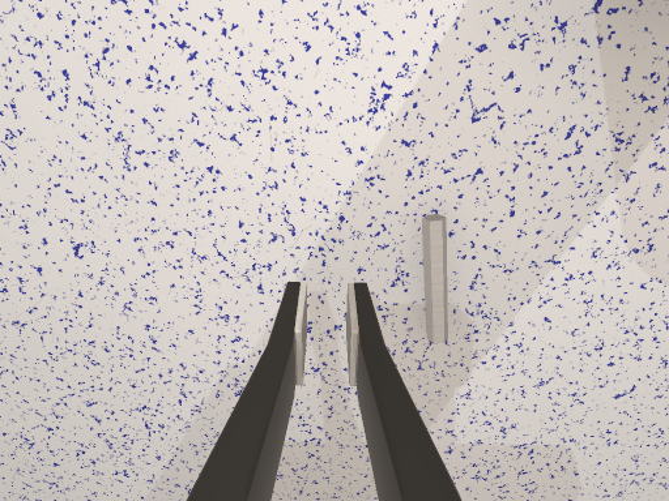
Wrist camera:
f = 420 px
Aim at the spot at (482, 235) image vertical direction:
up
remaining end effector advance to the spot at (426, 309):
1.8 cm
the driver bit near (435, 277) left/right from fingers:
right by 3.7 cm
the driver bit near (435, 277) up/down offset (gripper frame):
up by 0.2 cm
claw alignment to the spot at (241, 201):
left by 2.9 cm / up by 2.6 cm
